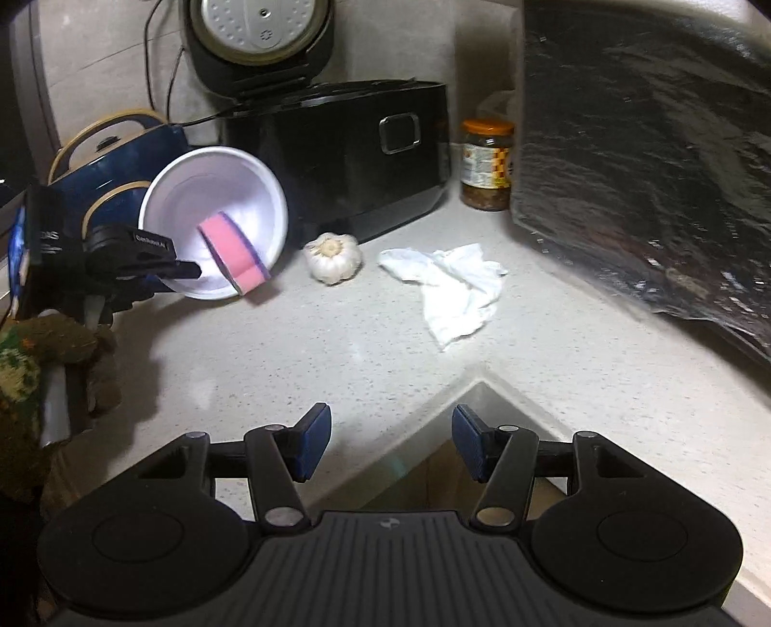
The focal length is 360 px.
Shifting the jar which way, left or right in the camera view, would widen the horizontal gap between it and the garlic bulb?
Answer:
right
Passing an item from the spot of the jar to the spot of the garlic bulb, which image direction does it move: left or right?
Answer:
left
